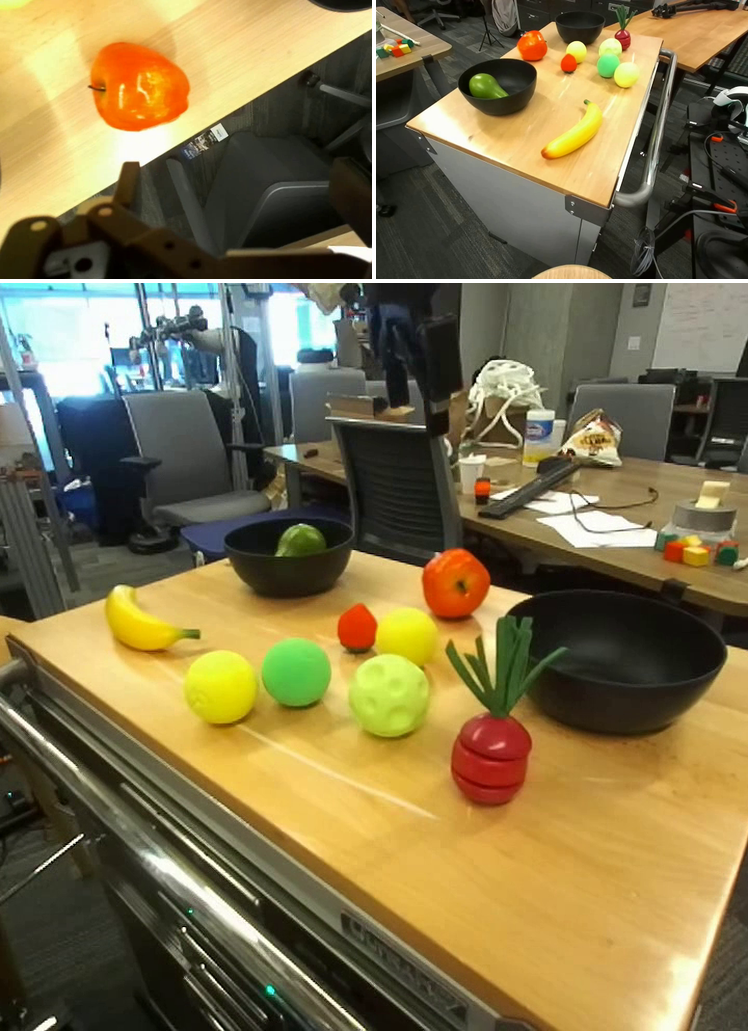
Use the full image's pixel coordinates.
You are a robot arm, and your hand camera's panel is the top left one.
> will need to grip the red-orange apple near x=139, y=85, how wide is it
(Unit: centimetres) Format: JSON
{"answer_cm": 8.2}
> I'd like the distance from the camera to the red-orange apple near x=139, y=85. (Unit: centimetres) Format: JSON
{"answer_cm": 26.5}
